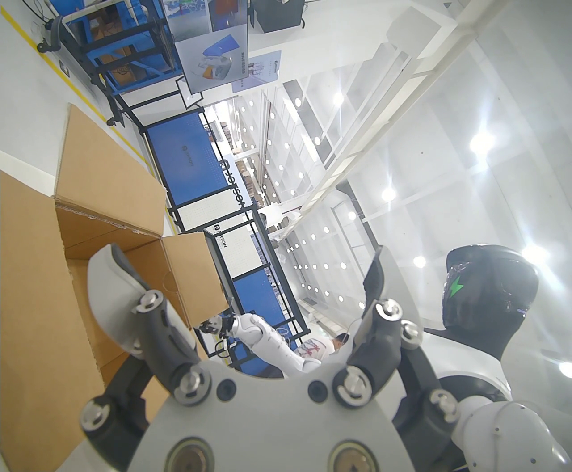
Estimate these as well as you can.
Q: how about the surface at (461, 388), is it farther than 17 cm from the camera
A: Yes
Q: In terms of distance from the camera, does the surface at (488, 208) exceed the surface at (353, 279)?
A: No
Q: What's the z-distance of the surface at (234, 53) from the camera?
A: Somewhere near 235 cm.
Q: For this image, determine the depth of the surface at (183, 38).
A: The camera is 199 cm from the surface at (183, 38).
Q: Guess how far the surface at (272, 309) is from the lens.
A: Its depth is about 331 cm.
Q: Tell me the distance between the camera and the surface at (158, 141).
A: About 339 cm.
